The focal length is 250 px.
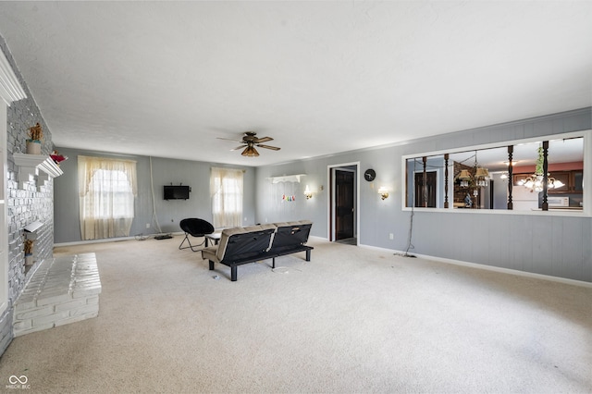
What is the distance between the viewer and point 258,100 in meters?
3.10

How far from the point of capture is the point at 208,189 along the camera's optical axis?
8516 millimetres

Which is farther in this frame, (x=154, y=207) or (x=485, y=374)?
(x=154, y=207)

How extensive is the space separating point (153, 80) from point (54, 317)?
2.51 m

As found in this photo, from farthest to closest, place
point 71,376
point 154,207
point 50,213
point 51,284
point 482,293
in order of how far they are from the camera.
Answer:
1. point 154,207
2. point 50,213
3. point 482,293
4. point 51,284
5. point 71,376

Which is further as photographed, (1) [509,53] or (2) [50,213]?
(2) [50,213]

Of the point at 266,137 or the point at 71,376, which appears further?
the point at 266,137

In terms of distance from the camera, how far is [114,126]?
4230 millimetres

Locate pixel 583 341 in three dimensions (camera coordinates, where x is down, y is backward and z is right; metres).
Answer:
(1.25, -2.15, 2.48)

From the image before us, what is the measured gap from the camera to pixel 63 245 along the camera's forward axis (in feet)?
20.0

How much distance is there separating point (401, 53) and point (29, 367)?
376cm

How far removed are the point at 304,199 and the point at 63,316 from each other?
5907 mm

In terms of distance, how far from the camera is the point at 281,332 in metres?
2.29

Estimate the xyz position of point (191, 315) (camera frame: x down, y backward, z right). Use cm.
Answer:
(124, -260, -110)

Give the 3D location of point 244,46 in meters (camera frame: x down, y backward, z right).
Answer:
(-1.21, -2.01, -0.41)

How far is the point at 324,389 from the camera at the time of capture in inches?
63.2

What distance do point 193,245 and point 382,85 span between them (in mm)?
5539

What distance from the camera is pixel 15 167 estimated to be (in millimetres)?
2217

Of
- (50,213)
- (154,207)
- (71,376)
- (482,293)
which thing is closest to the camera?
(71,376)

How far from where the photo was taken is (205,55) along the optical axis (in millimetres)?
2139

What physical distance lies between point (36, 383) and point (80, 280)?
1.36 metres

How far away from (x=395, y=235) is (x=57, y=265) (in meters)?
5.81

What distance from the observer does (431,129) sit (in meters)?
4.42
